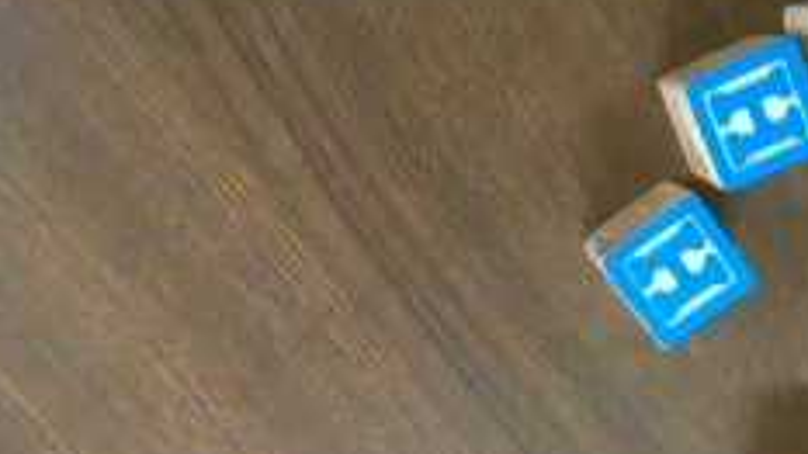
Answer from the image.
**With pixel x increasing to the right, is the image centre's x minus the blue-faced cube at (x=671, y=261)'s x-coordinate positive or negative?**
negative

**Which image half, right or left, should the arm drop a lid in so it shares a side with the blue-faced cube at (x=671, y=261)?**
right

